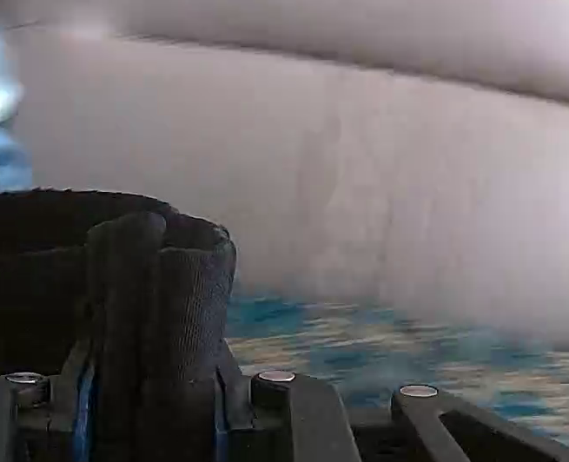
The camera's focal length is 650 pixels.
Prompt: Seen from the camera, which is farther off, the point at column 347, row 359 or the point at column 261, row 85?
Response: point at column 261, row 85

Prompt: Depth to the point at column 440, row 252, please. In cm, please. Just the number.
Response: 59.4

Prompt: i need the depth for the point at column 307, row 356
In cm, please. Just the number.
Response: 48.8

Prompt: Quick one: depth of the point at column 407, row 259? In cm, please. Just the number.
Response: 59.1

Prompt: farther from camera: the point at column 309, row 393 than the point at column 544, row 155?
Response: No

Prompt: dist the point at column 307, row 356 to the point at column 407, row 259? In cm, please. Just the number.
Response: 15.6

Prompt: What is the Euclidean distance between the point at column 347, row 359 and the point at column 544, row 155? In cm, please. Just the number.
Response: 30.1

